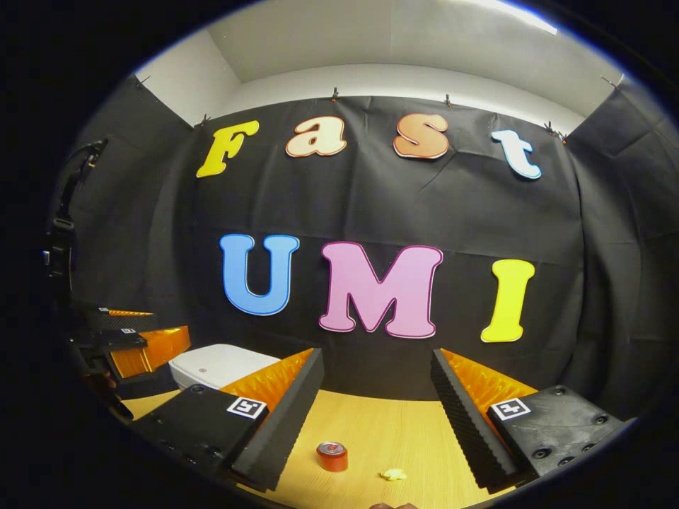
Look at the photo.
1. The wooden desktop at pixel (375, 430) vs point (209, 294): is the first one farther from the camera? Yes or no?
No.
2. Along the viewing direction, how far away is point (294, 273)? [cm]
Approx. 71.6 cm.
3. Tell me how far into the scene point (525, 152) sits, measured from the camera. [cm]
Approx. 66.5 cm.
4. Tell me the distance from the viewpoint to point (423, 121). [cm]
Approx. 78.6 cm.
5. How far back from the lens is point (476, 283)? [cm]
Approx. 60.2 cm.
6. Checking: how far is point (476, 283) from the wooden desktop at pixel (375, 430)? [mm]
Approx. 621 mm.
